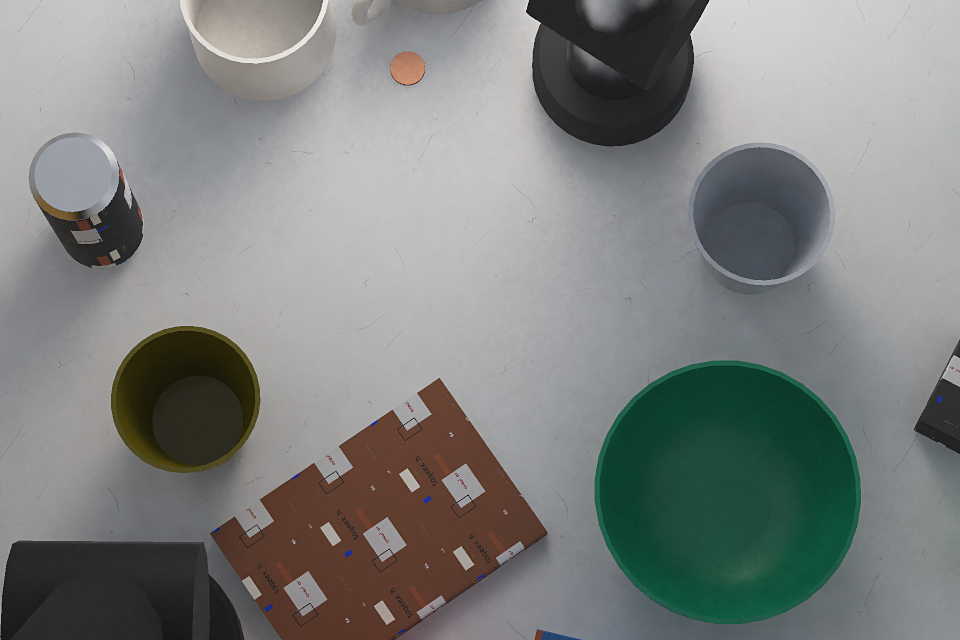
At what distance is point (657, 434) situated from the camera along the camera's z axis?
70.56 inches

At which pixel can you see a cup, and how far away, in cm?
(760,216), 183.6 cm

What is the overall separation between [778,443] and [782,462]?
0.040 ft

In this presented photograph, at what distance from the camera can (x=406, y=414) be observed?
180.4cm

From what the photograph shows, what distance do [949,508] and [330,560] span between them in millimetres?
381

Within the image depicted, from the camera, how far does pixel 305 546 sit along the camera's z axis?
1.79 metres

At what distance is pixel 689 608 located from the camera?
1750mm

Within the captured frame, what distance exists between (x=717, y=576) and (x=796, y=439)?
0.10 meters

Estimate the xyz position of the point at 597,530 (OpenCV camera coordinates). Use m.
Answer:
(0.072, 0.129, 1.799)

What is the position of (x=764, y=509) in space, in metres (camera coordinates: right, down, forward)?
(0.174, 0.116, 1.797)

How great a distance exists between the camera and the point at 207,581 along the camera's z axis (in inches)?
65.16

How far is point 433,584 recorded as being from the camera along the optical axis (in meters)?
1.78

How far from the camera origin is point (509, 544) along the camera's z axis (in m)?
1.79

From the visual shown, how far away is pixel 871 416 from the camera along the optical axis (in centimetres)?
181.3

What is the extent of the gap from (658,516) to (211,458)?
27.7cm
